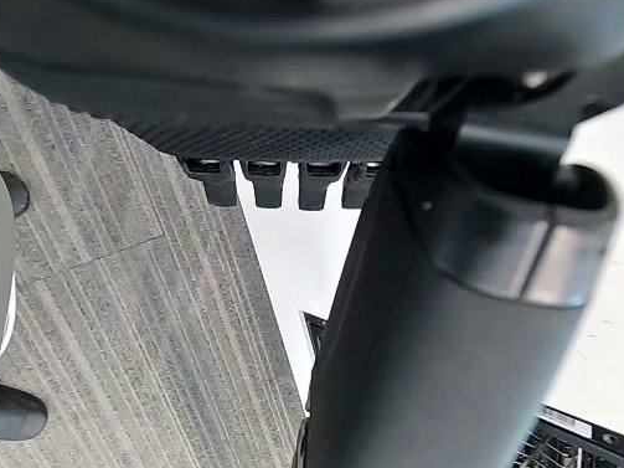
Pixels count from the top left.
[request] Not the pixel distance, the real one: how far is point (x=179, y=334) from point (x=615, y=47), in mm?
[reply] approx. 665 mm
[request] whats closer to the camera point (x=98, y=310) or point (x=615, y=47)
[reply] point (x=615, y=47)
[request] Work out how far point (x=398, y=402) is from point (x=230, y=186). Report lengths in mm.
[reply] approx. 112 mm
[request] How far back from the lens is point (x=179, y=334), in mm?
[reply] approx. 625 mm
